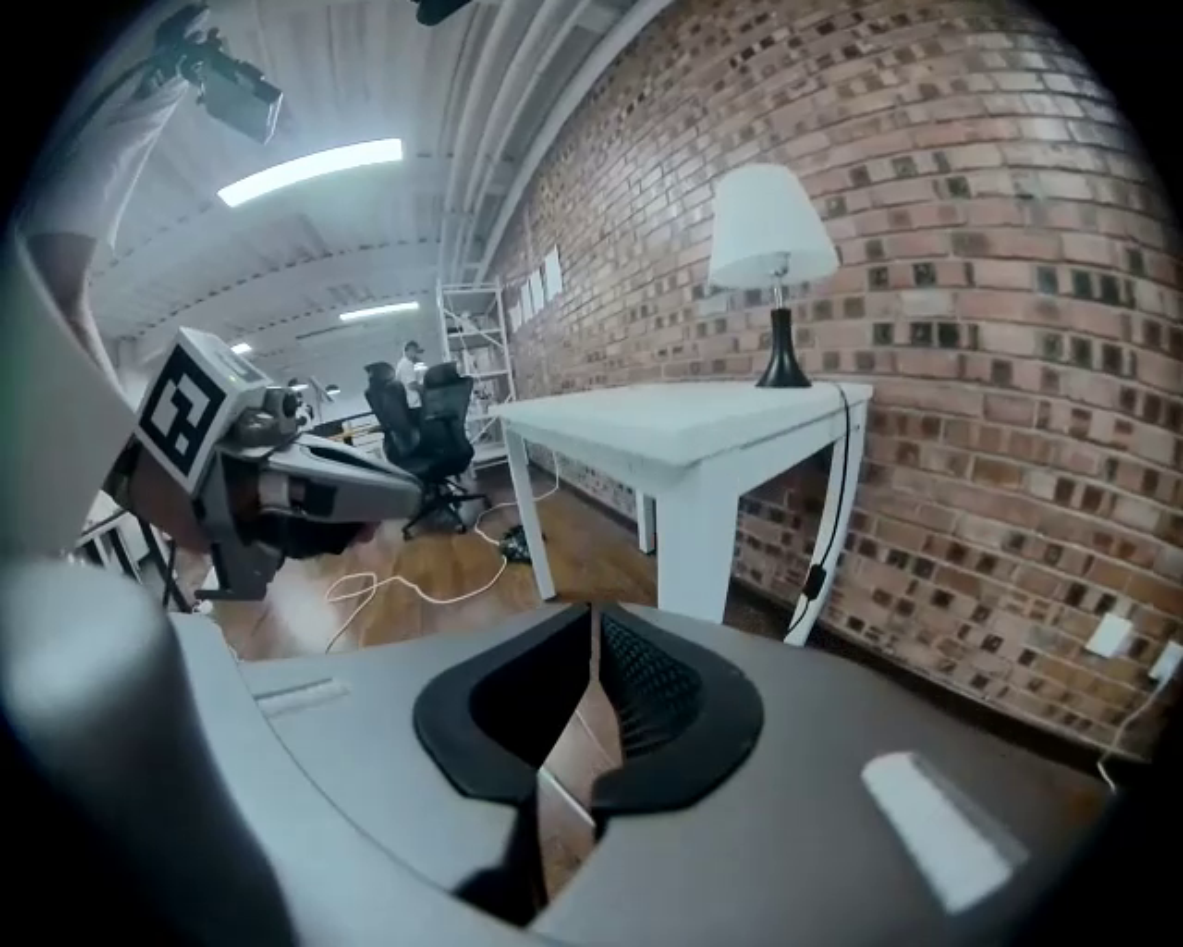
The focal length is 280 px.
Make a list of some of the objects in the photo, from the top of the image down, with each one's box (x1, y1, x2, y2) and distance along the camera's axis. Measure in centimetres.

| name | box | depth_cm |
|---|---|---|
| white metal shelf | [436, 281, 516, 466] | 245.0 |
| black office chair | [366, 363, 490, 538] | 169.7 |

